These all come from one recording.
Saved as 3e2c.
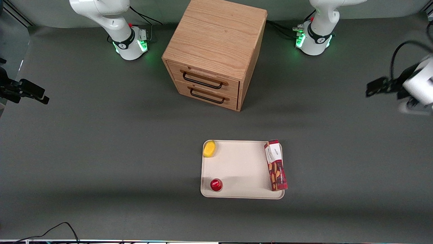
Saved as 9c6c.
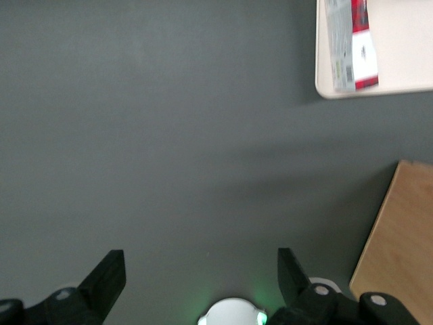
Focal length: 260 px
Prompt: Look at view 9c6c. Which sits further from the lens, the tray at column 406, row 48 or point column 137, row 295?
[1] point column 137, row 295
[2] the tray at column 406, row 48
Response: 1

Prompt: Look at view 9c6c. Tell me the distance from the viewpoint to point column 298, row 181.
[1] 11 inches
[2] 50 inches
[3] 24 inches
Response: 3

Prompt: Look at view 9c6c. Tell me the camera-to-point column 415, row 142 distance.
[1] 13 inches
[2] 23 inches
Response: 2

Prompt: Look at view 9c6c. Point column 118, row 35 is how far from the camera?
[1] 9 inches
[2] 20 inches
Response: 2

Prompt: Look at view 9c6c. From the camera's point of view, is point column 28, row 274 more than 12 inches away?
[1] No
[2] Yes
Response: 2

